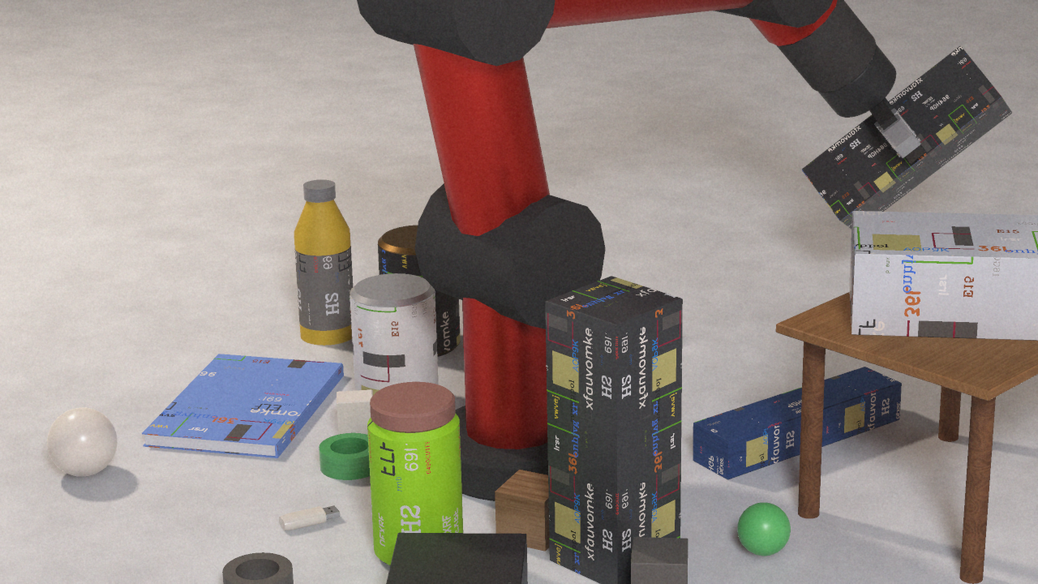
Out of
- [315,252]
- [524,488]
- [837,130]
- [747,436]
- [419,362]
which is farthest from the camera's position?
[837,130]

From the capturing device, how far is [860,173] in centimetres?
189.6

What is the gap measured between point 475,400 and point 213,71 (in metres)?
1.404

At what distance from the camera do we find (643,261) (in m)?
2.106

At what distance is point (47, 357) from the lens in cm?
189.5

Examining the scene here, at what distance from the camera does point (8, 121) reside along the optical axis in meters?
2.663

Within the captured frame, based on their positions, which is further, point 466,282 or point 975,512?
point 466,282

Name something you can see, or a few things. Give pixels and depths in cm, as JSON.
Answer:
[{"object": "ball", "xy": [764, 529], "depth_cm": 148.0}]

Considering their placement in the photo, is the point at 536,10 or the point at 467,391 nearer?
the point at 536,10

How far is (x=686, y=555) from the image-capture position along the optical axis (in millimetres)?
1423

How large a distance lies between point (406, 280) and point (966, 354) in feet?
1.735

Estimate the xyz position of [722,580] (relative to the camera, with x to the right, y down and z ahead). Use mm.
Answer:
(150, 212, 1469)

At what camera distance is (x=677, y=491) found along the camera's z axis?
1.477 m

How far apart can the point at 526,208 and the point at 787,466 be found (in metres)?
0.319

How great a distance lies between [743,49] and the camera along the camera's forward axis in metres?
2.940

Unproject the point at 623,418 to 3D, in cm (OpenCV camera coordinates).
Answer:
(7.4, 8.9, 141.1)

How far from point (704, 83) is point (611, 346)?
1428 millimetres

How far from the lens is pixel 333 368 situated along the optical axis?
1.823m
